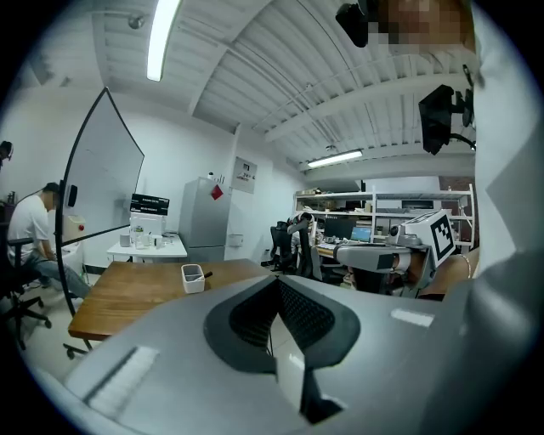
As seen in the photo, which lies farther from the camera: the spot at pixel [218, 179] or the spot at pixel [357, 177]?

The spot at pixel [357, 177].

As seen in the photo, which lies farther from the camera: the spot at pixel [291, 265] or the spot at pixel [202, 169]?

The spot at pixel [291, 265].

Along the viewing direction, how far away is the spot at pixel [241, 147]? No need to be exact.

7 feet.

